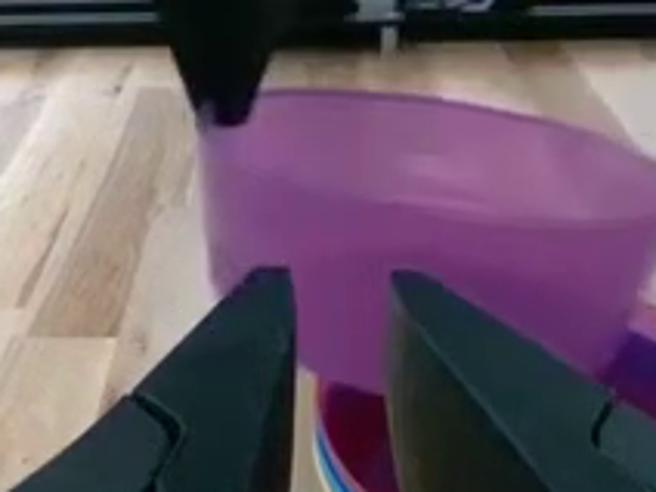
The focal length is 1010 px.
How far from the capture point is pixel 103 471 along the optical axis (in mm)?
64

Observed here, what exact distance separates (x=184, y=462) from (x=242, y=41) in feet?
0.673

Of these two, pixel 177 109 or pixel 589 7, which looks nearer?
pixel 177 109

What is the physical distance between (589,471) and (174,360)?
3.3cm

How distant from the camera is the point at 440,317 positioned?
9.3cm

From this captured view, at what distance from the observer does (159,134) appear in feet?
2.038

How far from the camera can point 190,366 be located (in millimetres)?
81

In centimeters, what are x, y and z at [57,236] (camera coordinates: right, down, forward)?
(-13.9, -0.5, 50.6)

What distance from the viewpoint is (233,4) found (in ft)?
0.838

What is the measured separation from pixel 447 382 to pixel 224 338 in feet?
0.062

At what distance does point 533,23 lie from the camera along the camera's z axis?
0.785m

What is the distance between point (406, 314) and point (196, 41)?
181 mm

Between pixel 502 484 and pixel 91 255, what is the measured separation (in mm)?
437

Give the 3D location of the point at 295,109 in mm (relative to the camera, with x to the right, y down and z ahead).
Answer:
(-10, -40, 288)

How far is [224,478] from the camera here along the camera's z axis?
6.4cm

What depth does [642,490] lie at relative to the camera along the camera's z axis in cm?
6.5

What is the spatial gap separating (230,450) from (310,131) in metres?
0.223

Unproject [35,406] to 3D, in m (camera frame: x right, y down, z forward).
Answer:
(-0.113, 0.062, 0.385)

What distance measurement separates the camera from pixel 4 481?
1.153 feet
